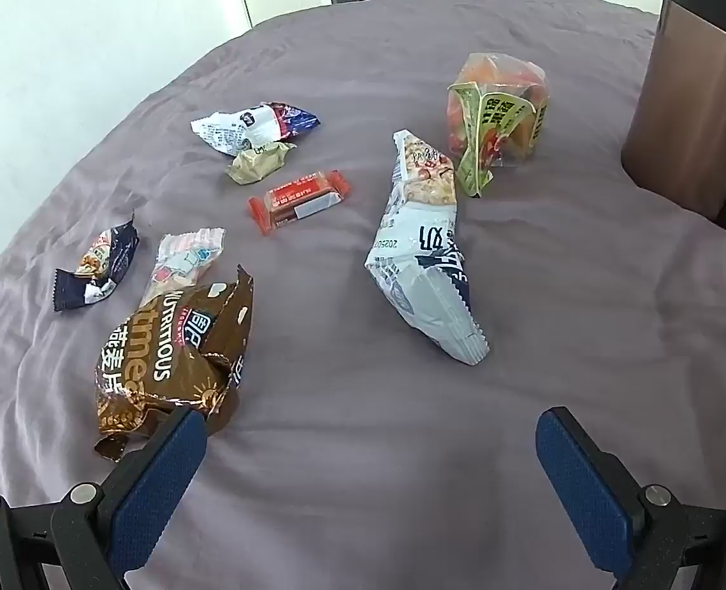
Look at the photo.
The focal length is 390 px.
(1) Checking: how far is the bed at (366, 504) from my camera right now in centimeters? Round it.
Solution: 12 centimeters
(2) Estimate depth: the spot at (465, 140). Answer in centimeters. Round it.
Solution: 22 centimeters
(3) Okay, the spot at (482, 141) versus the spot at (387, 11): which one's closer to the camera?
Solution: The spot at (482, 141)
(4) Out of the spot at (118, 10) and the spot at (607, 421), which one is the farther away?
Solution: The spot at (118, 10)
(5) How far is the bed at (366, 504) located from the spot at (465, 140) in centimeters? Round it.
Solution: 21 centimeters
(6) farther from camera: the spot at (60, 97) or the spot at (64, 318)?
Solution: The spot at (60, 97)
(7) Calculate the distance from the spot at (607, 421) to the spot at (118, 10). Answer in centimeters. Round it.
Solution: 174 centimeters
